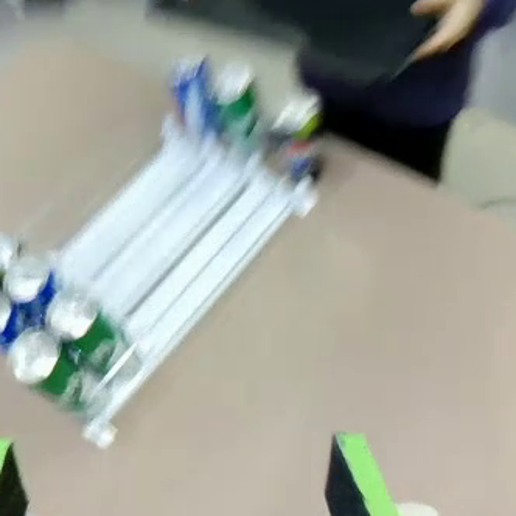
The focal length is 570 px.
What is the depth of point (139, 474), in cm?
56.2
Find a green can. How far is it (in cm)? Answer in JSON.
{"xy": [90, 341], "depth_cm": 51.4}
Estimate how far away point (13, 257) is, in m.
0.594
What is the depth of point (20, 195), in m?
0.819
